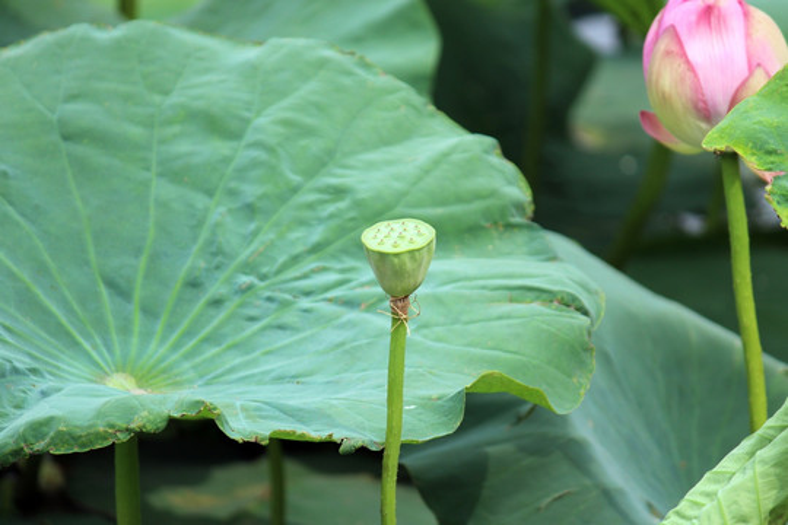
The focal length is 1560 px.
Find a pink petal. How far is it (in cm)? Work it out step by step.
Location: (677, 91)
Edges: (660, 37), (695, 146)
Apparent size = √((695 - 660)² + (146 - 37)²) = 114 px
Physical size ≈ 9.9 cm
Distance = focal length · physical size / apparent size = 1560 · 9.9 / 114 = 135.5 cm
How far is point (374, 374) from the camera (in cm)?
134.2
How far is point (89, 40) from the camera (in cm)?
157.7
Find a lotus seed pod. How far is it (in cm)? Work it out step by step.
Location: (399, 254)
Edges: (399, 296), (400, 219)
Apparent size = √((400 - 399)² + (296 - 219)²) = 77 px
Physical size ≈ 5.4 cm
Distance = focal length · physical size / apparent size = 1560 · 5.4 / 77 = 109.4 cm
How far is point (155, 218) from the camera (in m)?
1.485
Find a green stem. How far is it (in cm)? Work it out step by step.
Location: (744, 293)
Edges: (730, 153), (759, 428)
Apparent size = √((759 - 730)² + (428 - 153)²) = 277 px
Physical size ≈ 23.5 cm
Distance = focal length · physical size / apparent size = 1560 · 23.5 / 277 = 132.3 cm
